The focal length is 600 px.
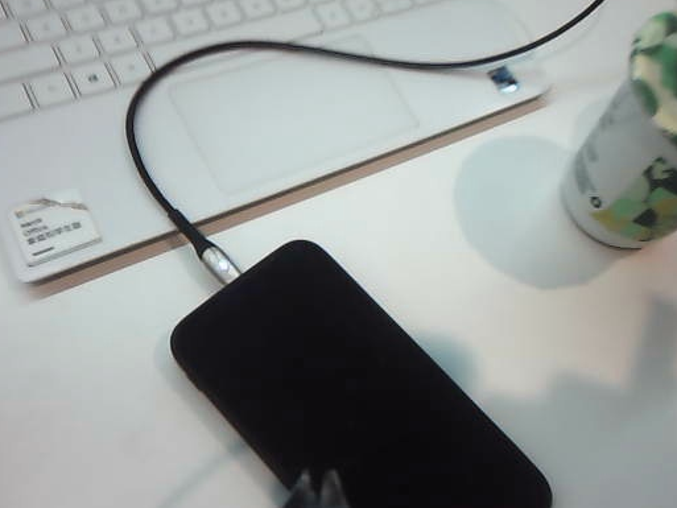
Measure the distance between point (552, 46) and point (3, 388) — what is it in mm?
348

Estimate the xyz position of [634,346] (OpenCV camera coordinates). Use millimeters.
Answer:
(148, 46, 292)

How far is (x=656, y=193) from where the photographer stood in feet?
0.849

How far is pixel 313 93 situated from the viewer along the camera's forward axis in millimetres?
323

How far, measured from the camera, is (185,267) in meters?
0.278

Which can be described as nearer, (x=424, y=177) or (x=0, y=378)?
(x=0, y=378)

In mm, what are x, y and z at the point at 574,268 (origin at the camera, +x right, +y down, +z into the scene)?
(124, 8, 308)

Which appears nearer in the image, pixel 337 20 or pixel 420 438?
pixel 420 438

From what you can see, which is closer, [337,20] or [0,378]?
[0,378]

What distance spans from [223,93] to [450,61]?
132 mm

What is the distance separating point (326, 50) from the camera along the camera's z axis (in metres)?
0.333

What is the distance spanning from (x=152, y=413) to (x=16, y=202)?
111 mm

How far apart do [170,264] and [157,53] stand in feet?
0.378

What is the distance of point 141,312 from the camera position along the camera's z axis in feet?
0.875

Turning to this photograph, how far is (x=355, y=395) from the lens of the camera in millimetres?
251

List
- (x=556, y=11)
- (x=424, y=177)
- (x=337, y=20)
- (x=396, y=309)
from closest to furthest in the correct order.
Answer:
(x=396, y=309), (x=424, y=177), (x=337, y=20), (x=556, y=11)

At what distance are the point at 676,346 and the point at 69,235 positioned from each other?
0.295 meters

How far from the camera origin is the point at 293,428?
0.242 m

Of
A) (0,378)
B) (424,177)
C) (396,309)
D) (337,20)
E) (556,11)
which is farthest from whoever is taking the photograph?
(556,11)

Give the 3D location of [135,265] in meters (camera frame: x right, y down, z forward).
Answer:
(-0.091, 0.005, 0.275)

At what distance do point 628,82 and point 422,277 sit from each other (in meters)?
0.125

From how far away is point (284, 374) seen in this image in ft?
0.820

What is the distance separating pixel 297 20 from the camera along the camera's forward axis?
340 mm
